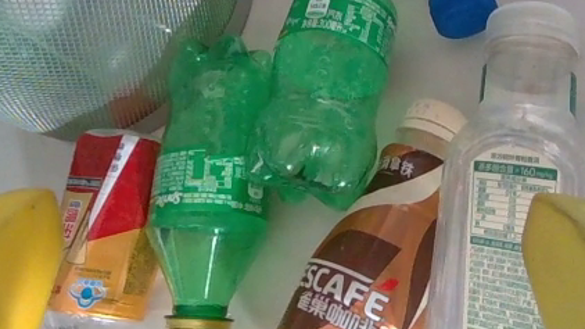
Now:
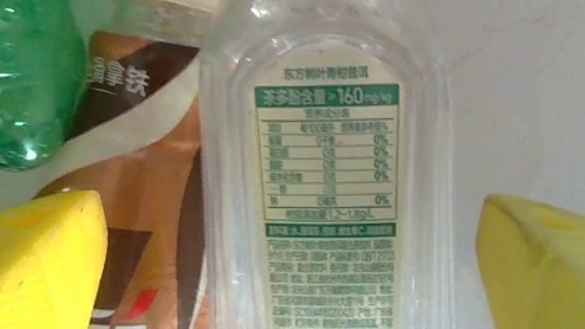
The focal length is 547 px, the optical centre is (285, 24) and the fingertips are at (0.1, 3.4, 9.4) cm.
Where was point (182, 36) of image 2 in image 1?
[436, 151]
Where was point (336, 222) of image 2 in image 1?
[513, 241]
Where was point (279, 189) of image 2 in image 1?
[481, 217]
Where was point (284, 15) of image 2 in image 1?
[495, 130]
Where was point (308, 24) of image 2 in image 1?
[508, 135]
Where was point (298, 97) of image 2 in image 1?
[498, 168]
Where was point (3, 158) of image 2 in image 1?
[328, 184]
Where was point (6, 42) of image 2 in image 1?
[346, 124]
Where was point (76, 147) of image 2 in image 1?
[366, 198]
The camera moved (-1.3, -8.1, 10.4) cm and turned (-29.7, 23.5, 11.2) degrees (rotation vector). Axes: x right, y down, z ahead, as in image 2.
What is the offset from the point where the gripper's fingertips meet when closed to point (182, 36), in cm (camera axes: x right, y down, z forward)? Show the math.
Match in image 1: (436, 151)
Lens distortion: small
Without the rotation = (436, 151) rotated by (29.7, -23.5, -11.2) degrees = (197, -151)
Shift in y = -151 - 36 = -187 px
Pixels from centre = -151 - 24 = -175 px
Depth = (focal length * move down - pixels from centre * move ahead) / shift = (547 * (-8.1) - (-175) * 10.4) / (-187) = (-4430.7 - (-1820)) / (-187) = -2610.7 / (-187) = 14.0 cm
Right of the camera = (x - centre x) * depth / focal length = (182 - 285) * 14.0 / 547 = -2.6 cm
Down from the camera = (y - centre y) * depth / focal length = (36 - 24) * 14.0 / 547 = 0.3 cm
From the fingertips = (right, down, depth) - fingertips = (-2.6, 0.3, 14.0) - (0.1, 3.4, 9.4) = (-2.7, -3.1, 4.6) cm
Between the fingers? no
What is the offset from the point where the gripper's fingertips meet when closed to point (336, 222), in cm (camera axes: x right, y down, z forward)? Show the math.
Match in image 1: (513, 241)
Lens distortion: small
Without the rotation = (513, 241) rotated by (29.7, -23.5, -11.2) degrees = (275, -82)
Shift in y = -82 - 222 = -304 px
Pixels from centre = -82 - 24 = -106 px
Depth = (focal length * move down - pixels from centre * move ahead) / shift = (547 * (-8.1) - (-106) * 10.4) / (-304) = (-4430.7 - (-1102.4)) / (-304) = -3328.3 / (-304) = 10.9 cm
Right of the camera = (x - centre x) * depth / focal length = (336 - 285) * 10.9 / 547 = 1.0 cm
Down from the camera = (y - centre y) * depth / focal length = (222 - 24) * 10.9 / 547 = 3.9 cm
From the fingertips = (right, down, depth) - fingertips = (1.0, 3.9, 10.9) - (0.1, 3.4, 9.4) = (0.9, 0.5, 1.5) cm
Between the fingers? maybe
